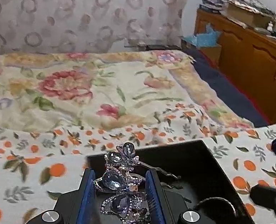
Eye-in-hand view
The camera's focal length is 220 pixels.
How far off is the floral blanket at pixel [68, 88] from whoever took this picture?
95.7 centimeters
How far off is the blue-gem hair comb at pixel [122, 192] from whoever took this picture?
11.1 centimeters
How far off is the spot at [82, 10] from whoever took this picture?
174.3 centimeters
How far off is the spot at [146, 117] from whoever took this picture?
82.4 centimeters
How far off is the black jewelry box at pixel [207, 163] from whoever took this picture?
22.5 centimeters
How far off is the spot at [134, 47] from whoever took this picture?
210.8 centimeters
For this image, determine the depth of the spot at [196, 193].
23.8 centimeters
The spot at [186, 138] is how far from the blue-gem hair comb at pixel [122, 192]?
57.1 centimeters
